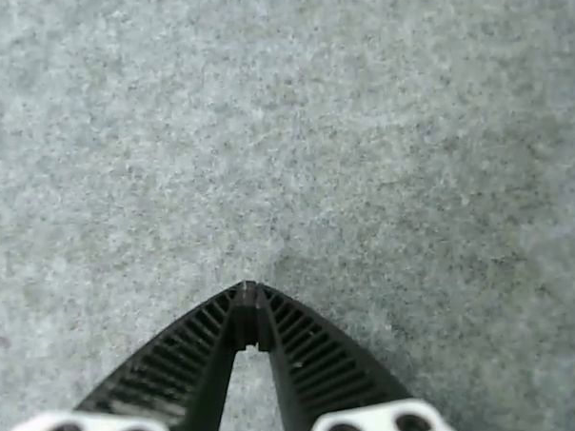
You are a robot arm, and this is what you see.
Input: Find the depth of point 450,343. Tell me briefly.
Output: The depth at point 450,343 is 5.1 in.
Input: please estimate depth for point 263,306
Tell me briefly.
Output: The range from the camera to point 263,306 is 4.4 in.
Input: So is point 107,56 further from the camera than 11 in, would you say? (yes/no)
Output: no
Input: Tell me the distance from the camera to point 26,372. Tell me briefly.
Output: Point 26,372 lies at roughly 5.8 in from the camera.
